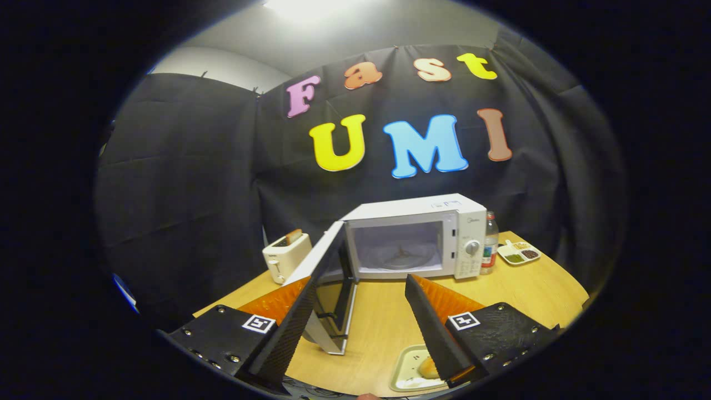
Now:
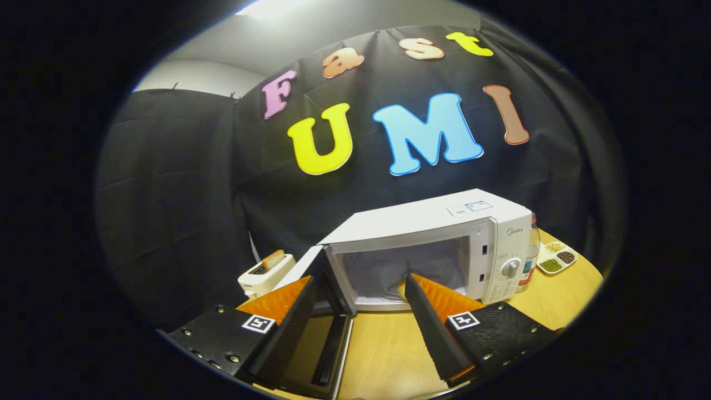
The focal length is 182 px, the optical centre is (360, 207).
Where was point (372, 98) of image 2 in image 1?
[385, 112]
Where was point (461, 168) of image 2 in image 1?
[449, 177]
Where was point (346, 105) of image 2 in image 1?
[363, 117]
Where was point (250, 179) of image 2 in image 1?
[269, 169]
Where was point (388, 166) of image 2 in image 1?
[391, 170]
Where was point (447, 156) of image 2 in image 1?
[438, 166]
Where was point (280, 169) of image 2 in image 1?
[299, 163]
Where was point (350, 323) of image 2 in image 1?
[354, 289]
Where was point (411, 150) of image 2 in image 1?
[411, 159]
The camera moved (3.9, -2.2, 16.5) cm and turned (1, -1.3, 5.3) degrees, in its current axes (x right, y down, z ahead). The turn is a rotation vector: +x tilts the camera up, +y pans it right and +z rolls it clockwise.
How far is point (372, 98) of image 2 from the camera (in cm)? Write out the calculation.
Match in image 1: (385, 112)
Lens distortion: too large to triangulate
Depth ≈ 58.6 cm
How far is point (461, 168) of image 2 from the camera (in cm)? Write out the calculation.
Match in image 1: (449, 177)
Lens distortion: too large to triangulate
Depth ≈ 53.8 cm
